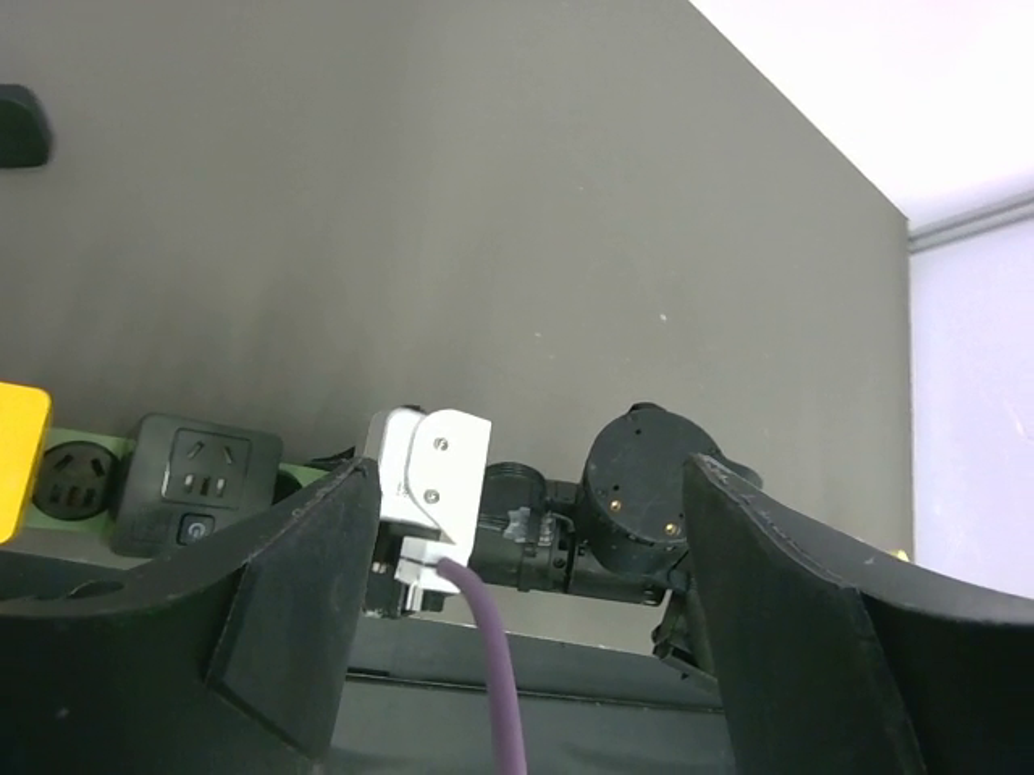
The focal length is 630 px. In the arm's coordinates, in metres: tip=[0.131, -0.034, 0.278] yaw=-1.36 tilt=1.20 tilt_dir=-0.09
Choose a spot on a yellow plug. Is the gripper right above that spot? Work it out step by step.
Yellow plug: pixel (23, 404)
Going straight down, the gripper lands at: (251, 508)
Offset right in the image ≈ -0.106 m
Offset up in the image ≈ 0.034 m
Image right, in the arm's axes = (cos(yaw), sin(yaw)) = (cos(-1.36), sin(-1.36)) = (0.209, -0.978)
Image up, in the arm's axes = (-sin(yaw), cos(yaw)) = (0.978, 0.209)
Move = offset right · image right + offset up · image up = -0.106 · (0.209, -0.978) + 0.034 · (0.978, 0.209) = (0.011, 0.111) m
New position = tip + move = (0.131, -0.034) + (0.011, 0.111) = (0.142, 0.077) m
Length of the move = √(0.011² + 0.111²) = 0.112 m
Lined up (within 0.02 m)? 0.112 ≥ 0.02, so no
